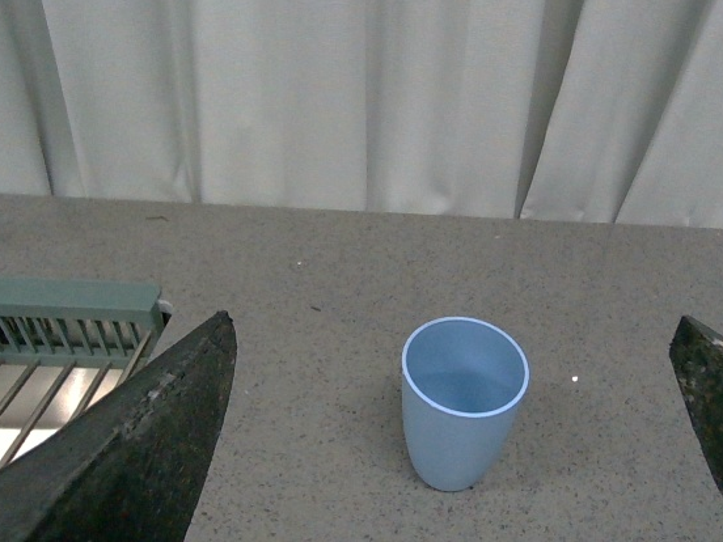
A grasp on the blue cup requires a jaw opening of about 7.0 centimetres.
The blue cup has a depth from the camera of 37.1 centimetres.
